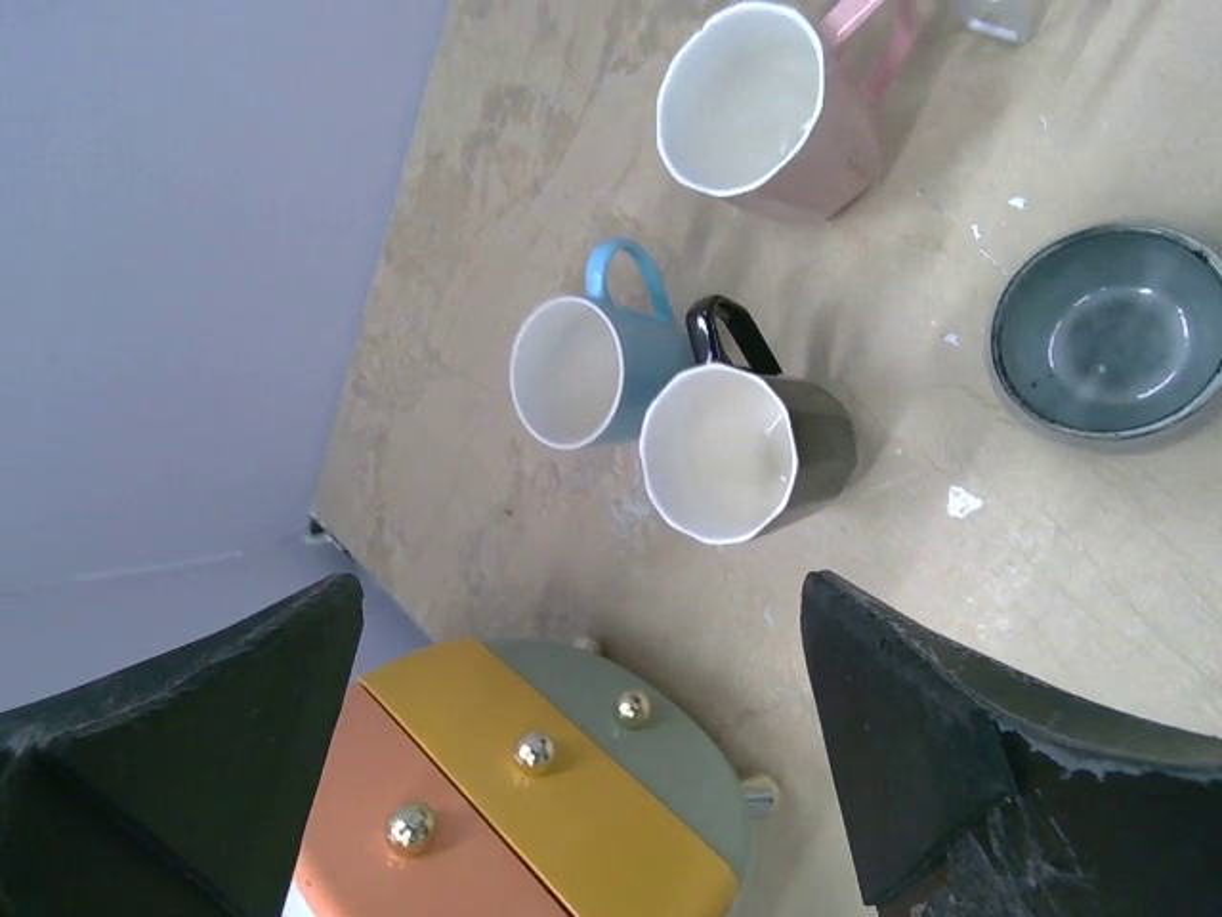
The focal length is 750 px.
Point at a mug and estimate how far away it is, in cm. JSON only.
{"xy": [749, 449], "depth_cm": 42.0}
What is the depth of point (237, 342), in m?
0.621
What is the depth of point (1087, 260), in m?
0.307
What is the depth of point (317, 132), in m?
0.578
